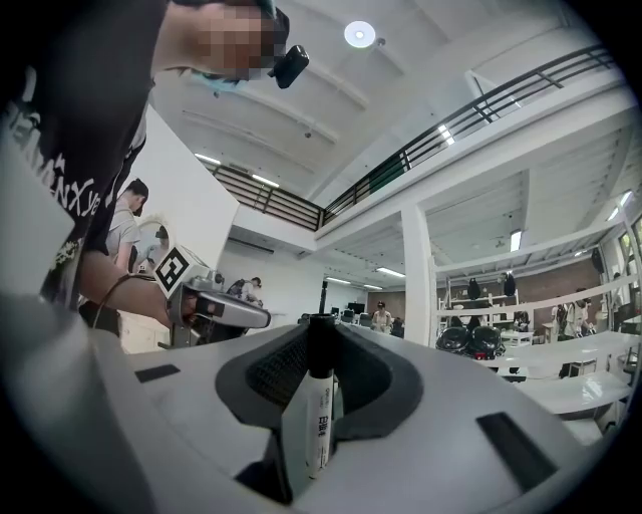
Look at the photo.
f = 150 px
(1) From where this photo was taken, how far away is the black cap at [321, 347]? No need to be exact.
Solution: I'd estimate 0.1 meters.
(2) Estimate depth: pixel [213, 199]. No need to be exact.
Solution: Roughly 1.4 meters from the viewpoint.
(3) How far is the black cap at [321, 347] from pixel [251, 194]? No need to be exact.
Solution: It comes to 4.0 meters.
